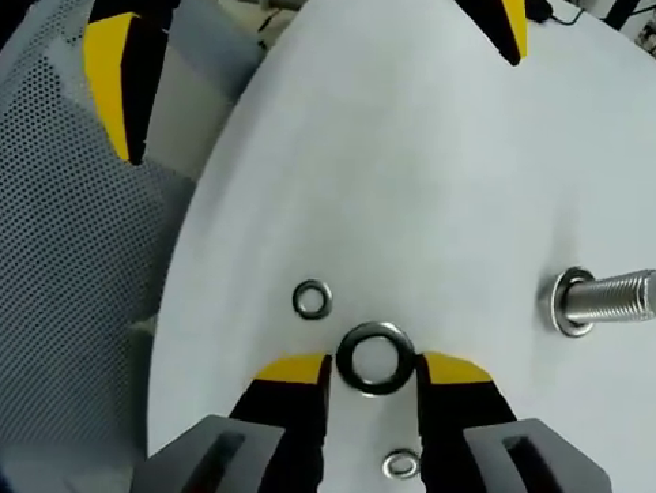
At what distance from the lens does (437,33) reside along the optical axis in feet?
0.54

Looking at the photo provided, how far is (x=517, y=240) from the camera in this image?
0.13 meters

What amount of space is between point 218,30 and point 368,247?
7.02 inches

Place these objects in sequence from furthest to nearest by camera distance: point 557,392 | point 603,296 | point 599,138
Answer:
point 599,138, point 557,392, point 603,296

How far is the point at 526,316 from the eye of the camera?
0.12 metres

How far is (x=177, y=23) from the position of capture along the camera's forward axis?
123 mm

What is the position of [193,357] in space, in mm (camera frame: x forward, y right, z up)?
(140, -75, -61)

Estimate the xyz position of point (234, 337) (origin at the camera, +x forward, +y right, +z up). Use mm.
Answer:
(139, -49, -47)

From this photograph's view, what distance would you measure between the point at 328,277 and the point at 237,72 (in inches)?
6.41

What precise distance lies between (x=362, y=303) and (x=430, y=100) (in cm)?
12.5

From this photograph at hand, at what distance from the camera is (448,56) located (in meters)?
0.16

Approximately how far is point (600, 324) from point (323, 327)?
0.524 feet

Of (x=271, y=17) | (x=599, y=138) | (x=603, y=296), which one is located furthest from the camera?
(x=271, y=17)

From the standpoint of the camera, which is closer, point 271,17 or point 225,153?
point 225,153

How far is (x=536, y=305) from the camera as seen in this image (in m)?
0.12

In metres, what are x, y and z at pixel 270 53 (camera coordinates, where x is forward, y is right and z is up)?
(0.181, -0.048, 0.144)

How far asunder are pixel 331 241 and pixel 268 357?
6.6 centimetres

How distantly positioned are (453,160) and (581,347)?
0.13 metres

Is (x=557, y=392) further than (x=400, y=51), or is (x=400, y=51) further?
(x=400, y=51)

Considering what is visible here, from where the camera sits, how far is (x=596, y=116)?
130mm

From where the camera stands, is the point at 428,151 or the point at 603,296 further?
the point at 428,151

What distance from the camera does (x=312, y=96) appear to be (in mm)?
164

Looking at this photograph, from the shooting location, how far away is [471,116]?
145 mm
